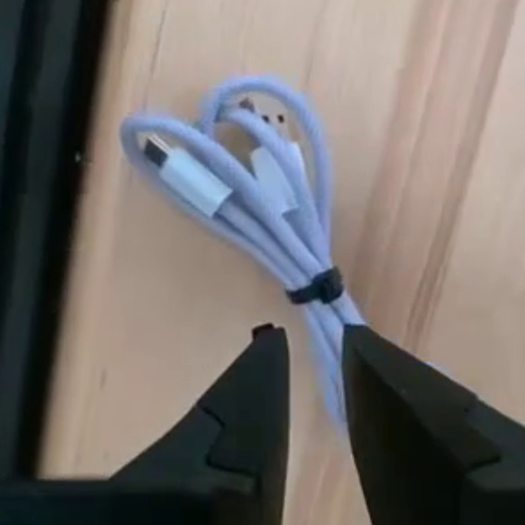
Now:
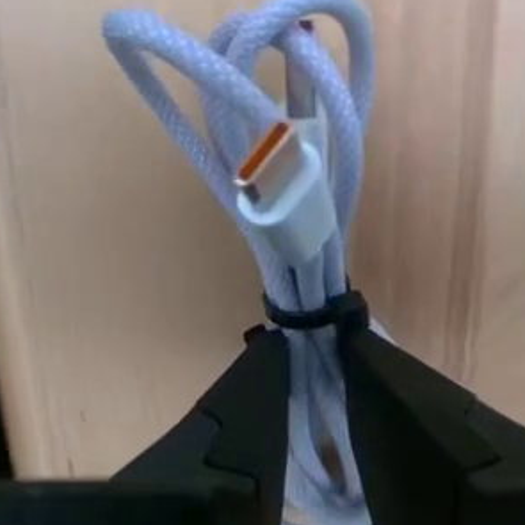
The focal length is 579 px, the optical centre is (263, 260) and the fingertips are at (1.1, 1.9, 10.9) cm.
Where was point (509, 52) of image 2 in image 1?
[485, 161]
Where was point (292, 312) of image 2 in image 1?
[292, 289]
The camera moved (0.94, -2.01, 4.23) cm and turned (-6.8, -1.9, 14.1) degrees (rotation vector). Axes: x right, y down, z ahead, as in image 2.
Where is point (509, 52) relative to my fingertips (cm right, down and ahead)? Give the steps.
Match in image 1: (485, 161)
Lens distortion: small
With the camera's turn undone = (485, 161) rotated by (6.8, 1.9, -14.1) degrees = (474, 31)
Shift in x = 474 - 509 = -35 px
Pixels from centre = 474 - 263 = 211 px
Depth = (focal length * move right - pixels from centre * move ahead) / shift = (579 * 0.94 - 211 * 4.23) / (-35) = (544.26 - 892.53) / (-35) = -348.27 / (-35) = 10.0 cm
Right of the camera = (x - centre x) * depth / focal length = (509 - 263) * 10.0 / 579 = 4.2 cm
Down from the camera = (y - centre y) * depth / focal length = (52 - 260) * 10.0 / 579 = -3.6 cm
From the fingertips = (right, down, depth) - fingertips = (4.2, -3.6, 10.0) - (1.1, 1.9, 10.9) = (3.1, -5.5, -0.9) cm
Is that point where the fingertips would close? no
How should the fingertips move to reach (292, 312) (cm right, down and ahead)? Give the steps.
Match in image 1: (292, 289)
Lens distortion: small
With the camera's turn undone = (292, 289) rotated by (6.8, 1.9, -14.1) degrees = (309, 211)
Shift in y = 211 - 312 = -101 px
Pixels from centre = 211 - 260 = -49 px
Depth = (focal length * move down - pixels from centre * move ahead) / shift = (579 * (-2.01) - (-49) * 4.23) / (-101) = (-1163.79 - (-207.27)) / (-101) = -956.52 / (-101) = 9.5 cm
Right of the camera = (x - centre x) * depth / focal length = (292 - 263) * 9.5 / 579 = 0.5 cm
Down from the camera = (y - centre y) * depth / focal length = (312 - 260) * 9.5 / 579 = 0.9 cm
From the fingertips = (right, down, depth) - fingertips = (0.5, 0.9, 9.5) - (1.1, 1.9, 10.9) = (-0.6, -1.0, -1.4) cm
Is that point where the fingertips would close? maybe
